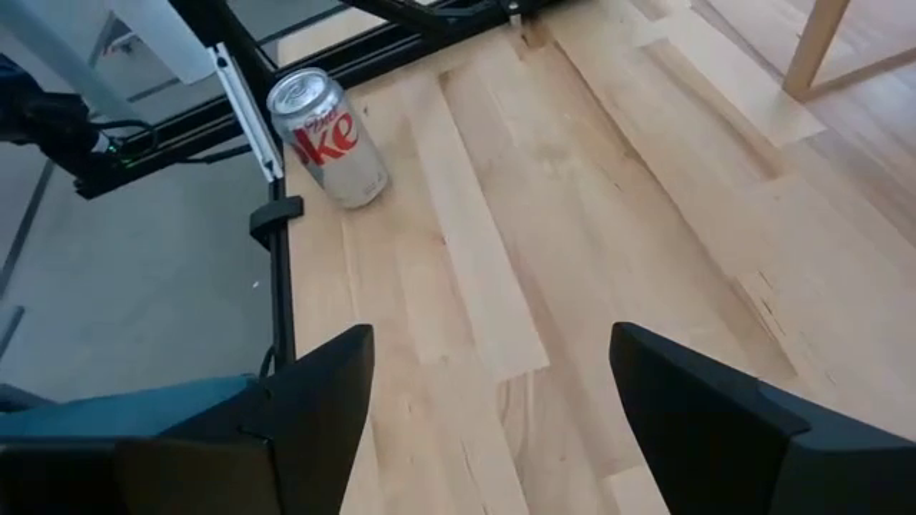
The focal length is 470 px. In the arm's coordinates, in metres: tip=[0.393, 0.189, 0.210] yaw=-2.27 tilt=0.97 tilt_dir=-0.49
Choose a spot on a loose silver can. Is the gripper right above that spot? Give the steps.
Loose silver can: at (328, 133)
Where the gripper would land: (575, 479)
Error right in the image ≈ -0.155 m
Error up in the image ≈ 0.253 m
Image right, in the arm's axes = (cos(yaw), sin(yaw)) = (cos(-2.27), sin(-2.27)) = (-0.644, -0.765)
Image up, in the arm's axes = (-sin(yaw), cos(yaw)) = (0.765, -0.644)
Move = error right · image right + error up · image up = -0.155 · (-0.644, -0.765) + 0.253 · (0.765, -0.644) = (0.293, -0.044) m
Target = tip + move = (0.393, 0.189) + (0.293, -0.044) = (0.686, 0.145) m
Length of the move = √(0.293² + (-0.044)²) = 0.296 m
Lined up (within 0.02 m)? 0.296 ≥ 0.02, so no
